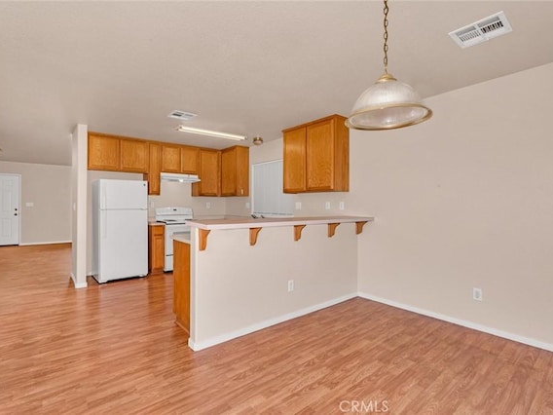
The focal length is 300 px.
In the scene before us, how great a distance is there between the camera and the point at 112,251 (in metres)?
4.54

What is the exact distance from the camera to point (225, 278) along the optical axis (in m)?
2.69

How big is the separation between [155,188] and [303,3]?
14.6 ft

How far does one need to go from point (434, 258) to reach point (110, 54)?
374 centimetres

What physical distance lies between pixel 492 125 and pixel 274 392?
3.11m

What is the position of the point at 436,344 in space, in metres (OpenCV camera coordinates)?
(1.44, 1.24, 2.74)

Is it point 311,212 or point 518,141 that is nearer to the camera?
point 518,141

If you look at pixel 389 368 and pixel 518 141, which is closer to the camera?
pixel 389 368

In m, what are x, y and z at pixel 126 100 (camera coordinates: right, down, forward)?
(-1.74, -1.23, 3.33)

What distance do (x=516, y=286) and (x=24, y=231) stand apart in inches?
433

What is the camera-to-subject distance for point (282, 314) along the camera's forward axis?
3163 millimetres

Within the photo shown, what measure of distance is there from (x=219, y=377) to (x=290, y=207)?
3369mm

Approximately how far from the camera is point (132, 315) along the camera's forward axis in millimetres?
3256

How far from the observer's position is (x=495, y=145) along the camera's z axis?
2968mm

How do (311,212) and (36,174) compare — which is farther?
(36,174)

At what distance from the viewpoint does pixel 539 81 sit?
273 centimetres

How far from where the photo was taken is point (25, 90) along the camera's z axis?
297 cm

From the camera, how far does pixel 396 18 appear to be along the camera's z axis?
1.99m

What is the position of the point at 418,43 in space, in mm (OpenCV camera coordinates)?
(1065, -1239, 2284)

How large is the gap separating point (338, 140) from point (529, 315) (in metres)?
2.71

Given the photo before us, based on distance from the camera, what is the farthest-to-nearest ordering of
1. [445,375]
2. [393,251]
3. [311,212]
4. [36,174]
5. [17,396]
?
[36,174]
[311,212]
[393,251]
[445,375]
[17,396]

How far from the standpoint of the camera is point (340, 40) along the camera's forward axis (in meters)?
2.21

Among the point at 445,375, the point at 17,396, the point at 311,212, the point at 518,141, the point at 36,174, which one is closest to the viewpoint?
the point at 17,396
